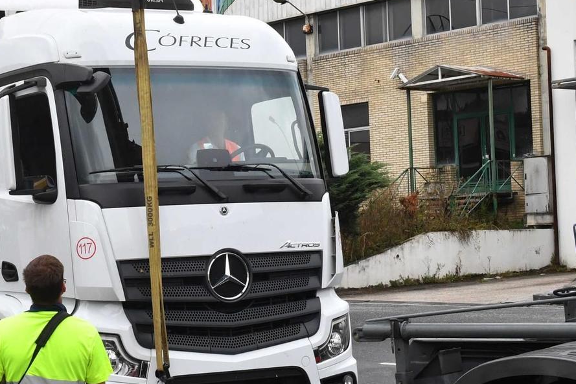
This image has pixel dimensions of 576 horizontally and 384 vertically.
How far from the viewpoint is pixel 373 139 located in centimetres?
3763

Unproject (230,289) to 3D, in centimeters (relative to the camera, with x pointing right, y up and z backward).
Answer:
(-36, -61, -798)

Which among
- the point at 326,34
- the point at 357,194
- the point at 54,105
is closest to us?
the point at 54,105

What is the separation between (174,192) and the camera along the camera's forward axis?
313 inches

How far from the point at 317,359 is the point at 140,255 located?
1.42m

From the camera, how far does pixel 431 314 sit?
660cm

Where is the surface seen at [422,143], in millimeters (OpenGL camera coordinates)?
(3783, 1376, -36525)

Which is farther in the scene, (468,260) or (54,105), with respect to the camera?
(468,260)

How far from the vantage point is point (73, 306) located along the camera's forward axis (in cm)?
787

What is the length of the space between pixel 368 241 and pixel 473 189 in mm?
4636

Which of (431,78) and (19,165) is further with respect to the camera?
(431,78)

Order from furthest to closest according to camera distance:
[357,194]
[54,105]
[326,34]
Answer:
[326,34] → [357,194] → [54,105]

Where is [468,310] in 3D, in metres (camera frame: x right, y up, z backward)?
(0.93, -0.62, -6.71)

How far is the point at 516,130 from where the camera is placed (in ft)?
113

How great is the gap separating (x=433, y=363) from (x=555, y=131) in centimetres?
2713

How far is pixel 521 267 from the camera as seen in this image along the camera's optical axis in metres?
31.8

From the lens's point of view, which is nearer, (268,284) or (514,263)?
(268,284)

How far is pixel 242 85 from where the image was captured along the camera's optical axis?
8698 millimetres

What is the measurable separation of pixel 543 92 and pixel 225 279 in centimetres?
2597

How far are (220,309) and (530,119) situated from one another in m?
26.8

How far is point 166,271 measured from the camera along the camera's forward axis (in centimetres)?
782

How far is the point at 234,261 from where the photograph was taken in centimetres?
801

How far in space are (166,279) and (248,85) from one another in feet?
5.36
